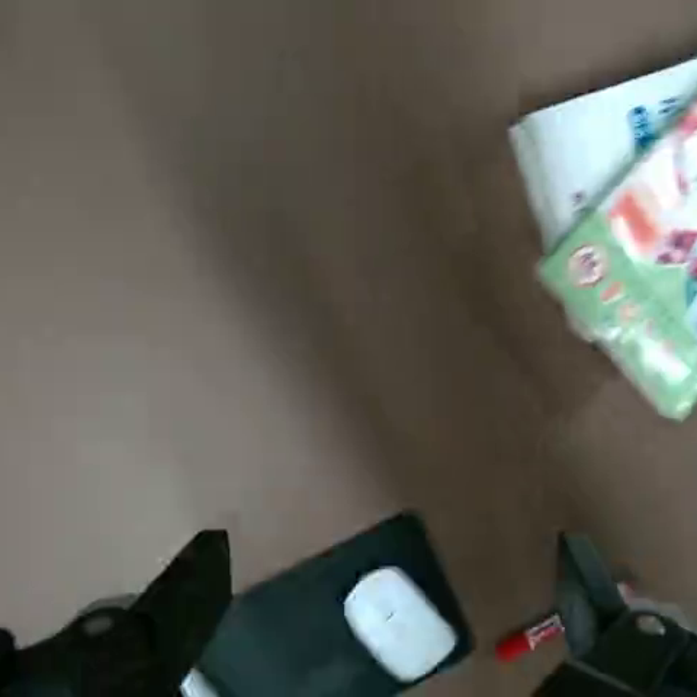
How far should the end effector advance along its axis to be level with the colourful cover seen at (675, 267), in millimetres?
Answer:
291 mm from the fingertips.
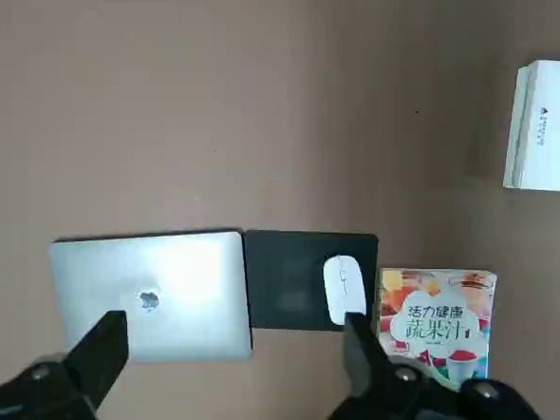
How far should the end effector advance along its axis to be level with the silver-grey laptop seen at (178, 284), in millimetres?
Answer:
405 mm from the fingertips.
